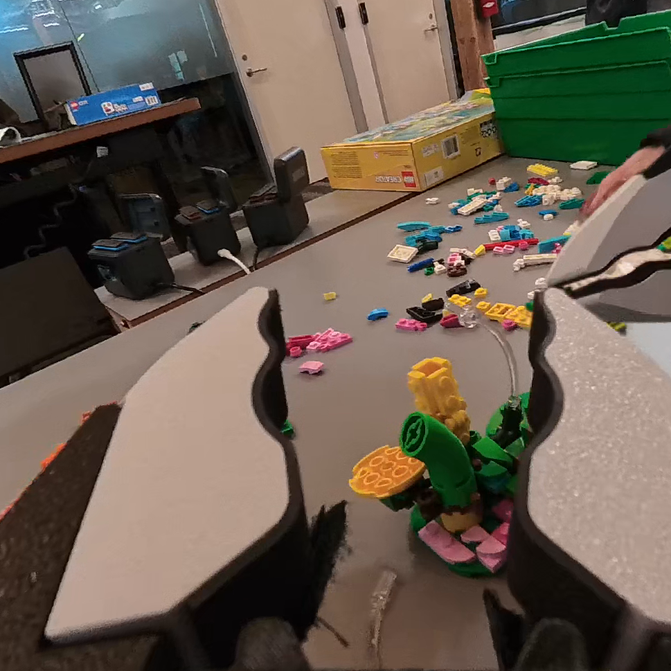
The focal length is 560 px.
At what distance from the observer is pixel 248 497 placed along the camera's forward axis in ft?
0.253

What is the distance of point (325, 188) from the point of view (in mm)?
4439

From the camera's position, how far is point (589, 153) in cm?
58.9

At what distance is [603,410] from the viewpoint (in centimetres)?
8.5

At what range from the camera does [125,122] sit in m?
1.632

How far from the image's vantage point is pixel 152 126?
5.697 feet

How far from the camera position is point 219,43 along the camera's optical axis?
4.028 metres

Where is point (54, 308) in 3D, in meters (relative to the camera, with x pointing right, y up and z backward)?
(-0.265, 0.028, -0.589)

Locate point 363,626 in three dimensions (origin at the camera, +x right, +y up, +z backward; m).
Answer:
(0.012, -0.097, -0.189)

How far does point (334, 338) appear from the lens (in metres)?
0.378

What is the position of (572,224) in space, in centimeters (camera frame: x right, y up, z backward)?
(20.7, 9.6, -45.1)

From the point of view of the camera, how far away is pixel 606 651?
0.207ft
